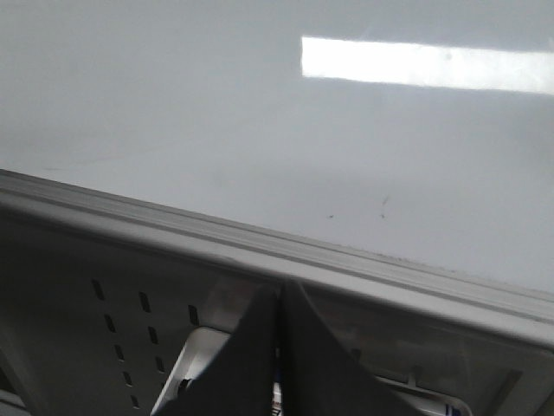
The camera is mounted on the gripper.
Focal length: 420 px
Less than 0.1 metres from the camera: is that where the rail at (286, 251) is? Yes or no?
No.
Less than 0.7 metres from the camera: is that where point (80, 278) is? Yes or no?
Yes.
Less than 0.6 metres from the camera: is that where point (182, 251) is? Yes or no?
Yes.
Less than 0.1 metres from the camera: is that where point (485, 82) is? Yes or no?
No.
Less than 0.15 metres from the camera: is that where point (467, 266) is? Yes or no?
No.
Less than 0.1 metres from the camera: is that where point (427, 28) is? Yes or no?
No.
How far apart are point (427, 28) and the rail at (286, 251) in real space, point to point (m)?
0.130
